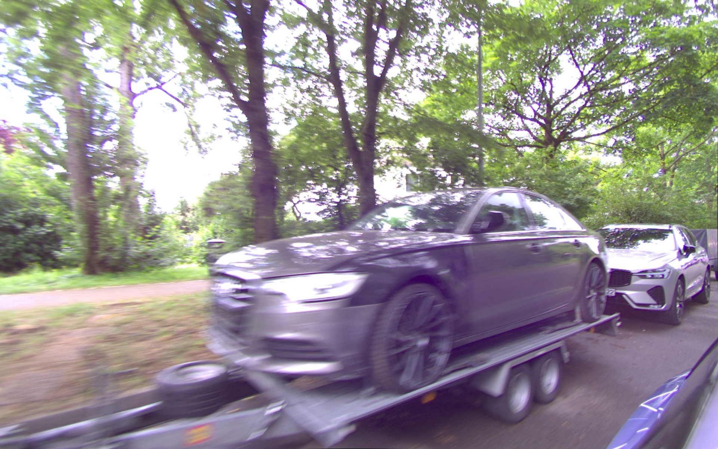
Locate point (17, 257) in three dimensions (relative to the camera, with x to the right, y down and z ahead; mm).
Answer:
(-14973, 1621, 16525)

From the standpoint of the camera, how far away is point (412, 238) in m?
2.52

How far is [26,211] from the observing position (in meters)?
17.1

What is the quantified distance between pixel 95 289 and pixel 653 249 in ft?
36.5

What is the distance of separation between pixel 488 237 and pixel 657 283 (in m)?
4.73

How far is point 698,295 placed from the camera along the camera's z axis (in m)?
7.85

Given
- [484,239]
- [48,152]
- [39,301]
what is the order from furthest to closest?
[48,152] → [39,301] → [484,239]

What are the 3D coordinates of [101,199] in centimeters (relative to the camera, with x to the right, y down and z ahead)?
(-694, -54, 1018)

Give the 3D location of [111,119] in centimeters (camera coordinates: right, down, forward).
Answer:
(-683, -272, 1043)

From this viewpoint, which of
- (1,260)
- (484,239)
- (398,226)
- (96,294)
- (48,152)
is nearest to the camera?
(484,239)

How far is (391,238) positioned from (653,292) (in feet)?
18.5

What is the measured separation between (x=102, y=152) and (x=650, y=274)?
12.5 meters

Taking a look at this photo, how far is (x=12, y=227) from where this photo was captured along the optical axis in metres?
17.1

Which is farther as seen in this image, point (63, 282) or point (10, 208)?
point (10, 208)

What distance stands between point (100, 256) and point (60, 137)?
327 centimetres

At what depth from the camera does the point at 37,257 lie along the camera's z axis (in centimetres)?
1698

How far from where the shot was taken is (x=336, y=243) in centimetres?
240

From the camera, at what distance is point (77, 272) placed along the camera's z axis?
31.8 feet

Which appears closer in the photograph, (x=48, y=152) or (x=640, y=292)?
(x=640, y=292)

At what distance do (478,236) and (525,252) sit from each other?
577mm

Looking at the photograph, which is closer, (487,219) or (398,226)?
(487,219)

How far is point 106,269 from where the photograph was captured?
10352 millimetres

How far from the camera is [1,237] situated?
633 inches
